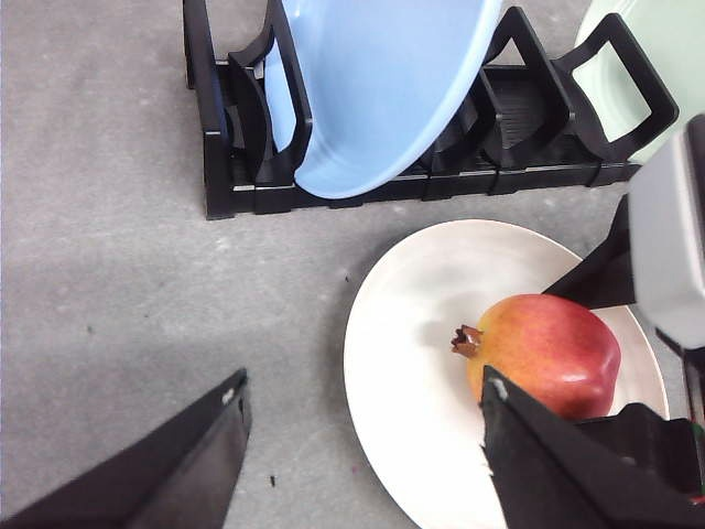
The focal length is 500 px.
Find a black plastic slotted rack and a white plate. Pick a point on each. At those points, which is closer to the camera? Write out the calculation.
Black plastic slotted rack: at (518, 148), depth ≈ 36.9 cm
White plate: at (416, 418), depth ≈ 28.7 cm
Comparison: 28.7 < 36.9
Closer to the camera: white plate
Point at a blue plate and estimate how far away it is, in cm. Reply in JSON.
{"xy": [390, 66], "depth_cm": 27.2}
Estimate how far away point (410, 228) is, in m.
0.353
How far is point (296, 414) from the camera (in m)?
0.277
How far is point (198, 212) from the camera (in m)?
0.315
